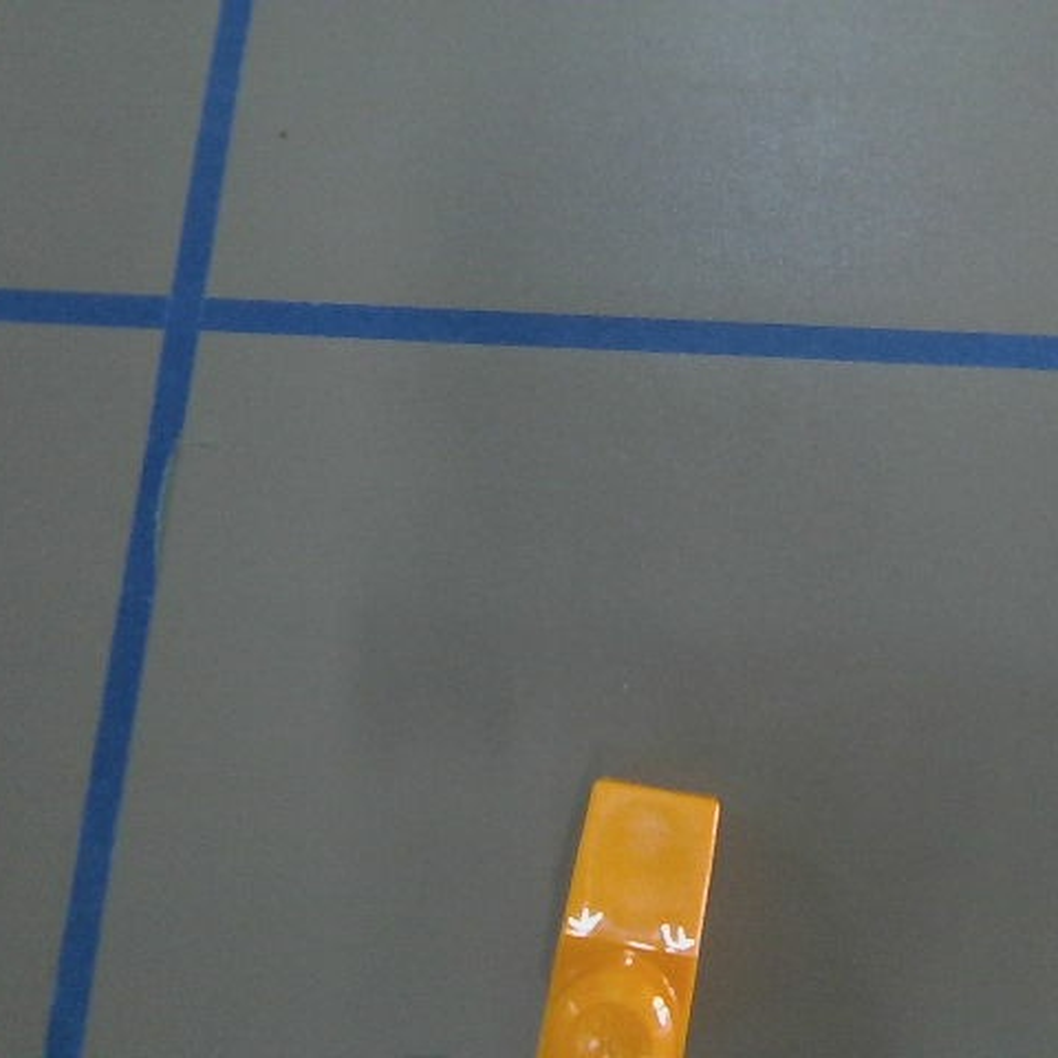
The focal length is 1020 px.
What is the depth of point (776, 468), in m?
0.280
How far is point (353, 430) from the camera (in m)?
0.284
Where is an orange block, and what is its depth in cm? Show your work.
Position in the image: (635, 913)
Edge pixels: (564, 916), (699, 940)
Size in pixels = sqrt((699 - 564)**2 + (940 - 916)**2) = 137 px
Physical size ~ 3.1 cm
Distance = focal length * physical size / size in pixels = 1020 * 3.1 / 137 = 23.1 cm
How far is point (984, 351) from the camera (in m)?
0.285
